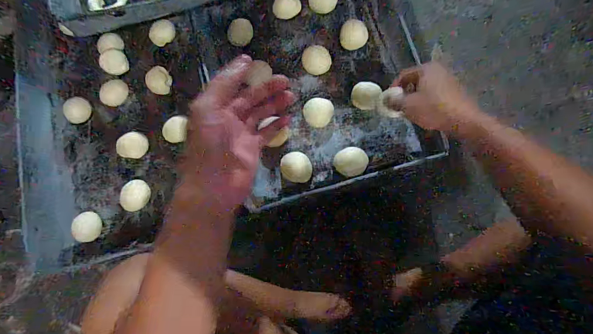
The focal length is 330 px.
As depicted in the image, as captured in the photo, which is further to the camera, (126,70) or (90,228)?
(126,70)

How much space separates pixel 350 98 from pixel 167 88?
1.279 ft

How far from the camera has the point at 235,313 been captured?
375mm

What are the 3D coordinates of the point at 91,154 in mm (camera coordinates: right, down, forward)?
(-444, -27, 715)

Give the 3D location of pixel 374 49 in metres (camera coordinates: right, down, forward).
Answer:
(0.160, -0.241, 0.677)

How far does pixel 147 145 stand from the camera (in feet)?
2.231

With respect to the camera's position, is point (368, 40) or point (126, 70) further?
point (126, 70)

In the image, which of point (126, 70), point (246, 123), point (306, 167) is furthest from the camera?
point (126, 70)

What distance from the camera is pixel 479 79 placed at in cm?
54.5

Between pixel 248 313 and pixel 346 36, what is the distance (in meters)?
0.546

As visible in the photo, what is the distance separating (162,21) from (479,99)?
0.655m

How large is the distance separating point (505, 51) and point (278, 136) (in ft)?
1.355

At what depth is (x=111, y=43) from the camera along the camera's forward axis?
72.0 centimetres

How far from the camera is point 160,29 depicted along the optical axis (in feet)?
2.400

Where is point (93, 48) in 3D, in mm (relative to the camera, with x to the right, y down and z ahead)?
(-443, -258, 722)

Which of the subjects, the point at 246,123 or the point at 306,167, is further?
the point at 246,123

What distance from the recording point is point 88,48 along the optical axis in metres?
0.720

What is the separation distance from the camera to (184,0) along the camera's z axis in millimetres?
704

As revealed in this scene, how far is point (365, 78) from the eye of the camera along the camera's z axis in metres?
0.671

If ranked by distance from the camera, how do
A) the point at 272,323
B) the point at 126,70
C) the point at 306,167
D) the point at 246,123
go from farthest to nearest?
1. the point at 126,70
2. the point at 246,123
3. the point at 306,167
4. the point at 272,323

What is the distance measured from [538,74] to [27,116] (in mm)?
941

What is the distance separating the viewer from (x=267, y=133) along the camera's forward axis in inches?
25.97

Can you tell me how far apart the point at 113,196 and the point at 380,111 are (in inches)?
22.41
